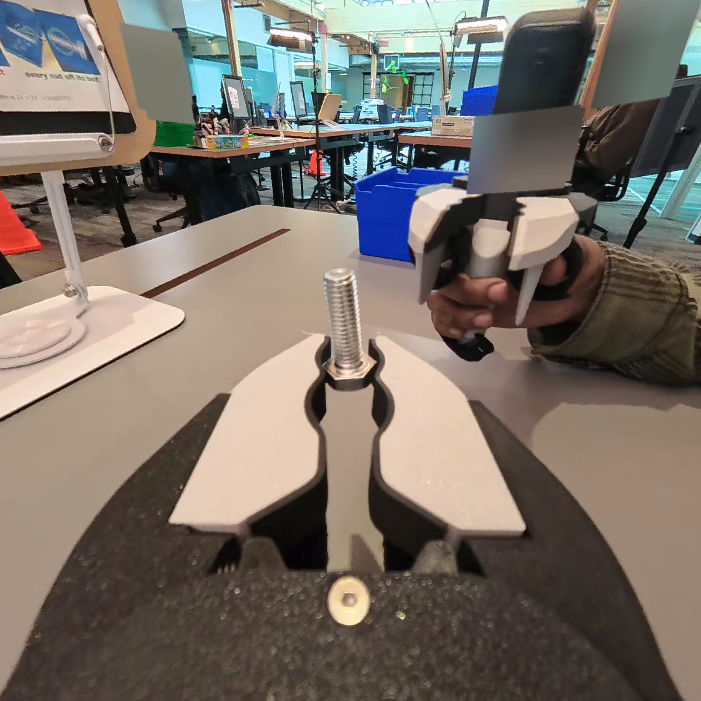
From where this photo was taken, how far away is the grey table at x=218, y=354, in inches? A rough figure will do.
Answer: 12 in
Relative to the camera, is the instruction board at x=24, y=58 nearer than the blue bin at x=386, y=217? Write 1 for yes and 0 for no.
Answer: 1
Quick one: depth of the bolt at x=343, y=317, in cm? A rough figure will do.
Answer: 10 cm
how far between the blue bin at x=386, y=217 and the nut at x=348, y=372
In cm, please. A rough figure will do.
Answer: 43 cm
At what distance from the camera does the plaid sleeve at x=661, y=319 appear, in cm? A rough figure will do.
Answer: 25 cm
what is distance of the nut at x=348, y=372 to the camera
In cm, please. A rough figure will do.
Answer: 11 cm
